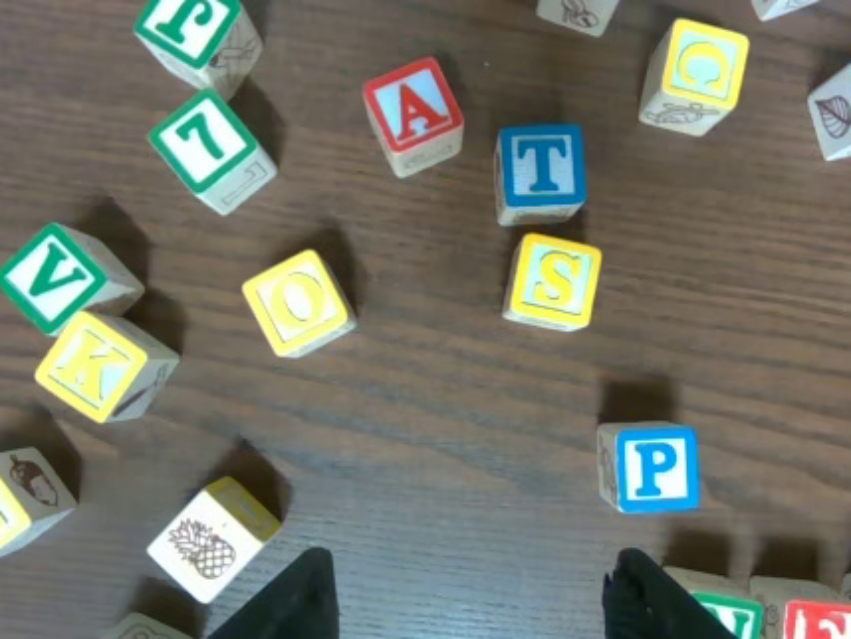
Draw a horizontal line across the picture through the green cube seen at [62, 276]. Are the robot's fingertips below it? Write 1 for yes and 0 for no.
1.

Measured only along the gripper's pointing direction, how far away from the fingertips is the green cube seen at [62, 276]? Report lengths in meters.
Roughly 0.146 meters.

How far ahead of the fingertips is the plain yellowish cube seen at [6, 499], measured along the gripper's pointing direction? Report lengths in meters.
0.108 meters in the pointing direction.

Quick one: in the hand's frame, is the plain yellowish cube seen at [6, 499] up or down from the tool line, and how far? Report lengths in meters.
Shift 0.071 meters down.

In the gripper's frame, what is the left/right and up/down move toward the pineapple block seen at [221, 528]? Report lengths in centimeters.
It's 8.6 centimeters to the left and 8.2 centimeters down in the gripper's frame.

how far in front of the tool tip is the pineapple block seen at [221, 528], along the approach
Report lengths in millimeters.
About 107 millimeters along the axis.

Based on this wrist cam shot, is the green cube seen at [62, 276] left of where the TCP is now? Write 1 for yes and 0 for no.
1

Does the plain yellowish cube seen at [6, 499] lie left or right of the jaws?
I'm going with left.

